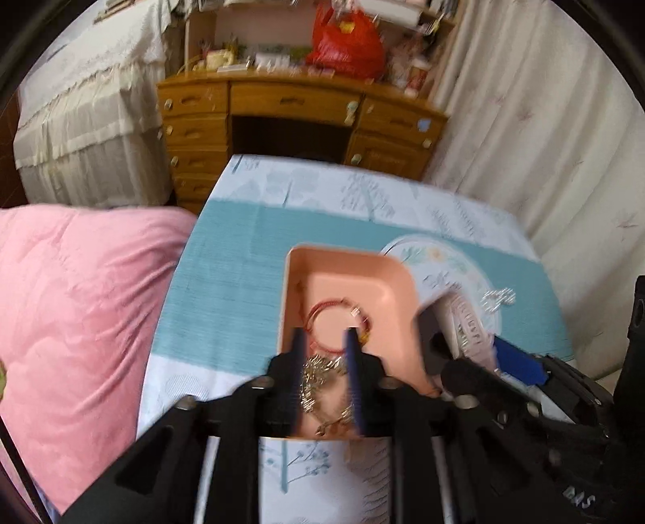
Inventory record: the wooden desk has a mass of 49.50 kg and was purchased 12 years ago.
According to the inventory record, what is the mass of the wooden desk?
The recorded mass of the wooden desk is 49.50 kg.
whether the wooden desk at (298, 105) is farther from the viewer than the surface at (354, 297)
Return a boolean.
True
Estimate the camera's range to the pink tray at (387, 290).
27.7 centimetres
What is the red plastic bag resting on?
The wooden desk.
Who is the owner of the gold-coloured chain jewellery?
The photo cannot tell.
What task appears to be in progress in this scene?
The gripper appears to be picking up or placing jewellery in a shallow tray.
